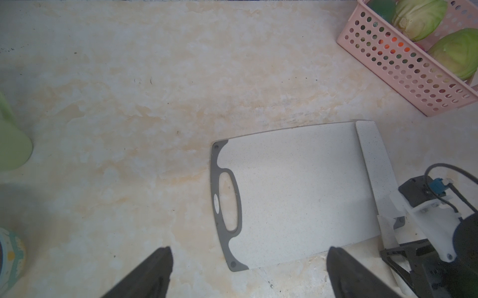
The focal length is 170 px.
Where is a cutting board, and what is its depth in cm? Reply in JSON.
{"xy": [297, 172], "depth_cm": 29.4}
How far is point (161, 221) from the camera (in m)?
0.248
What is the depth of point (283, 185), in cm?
28.5
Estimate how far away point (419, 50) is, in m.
0.298
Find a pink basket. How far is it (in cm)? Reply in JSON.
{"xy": [430, 87], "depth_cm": 32.6}
